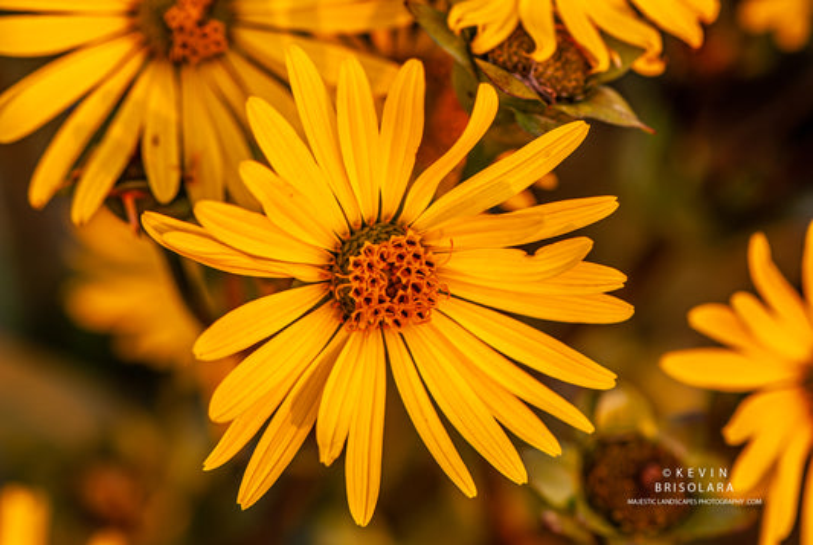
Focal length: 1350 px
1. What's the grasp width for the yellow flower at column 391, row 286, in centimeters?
7.3 cm.
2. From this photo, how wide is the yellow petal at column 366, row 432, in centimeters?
0.5 cm.
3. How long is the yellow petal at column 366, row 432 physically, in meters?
0.029 m.
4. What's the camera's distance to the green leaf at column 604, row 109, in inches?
8.3 in.
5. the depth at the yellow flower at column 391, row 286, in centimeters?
21.4 cm.
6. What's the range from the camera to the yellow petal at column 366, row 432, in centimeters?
20.5 cm.
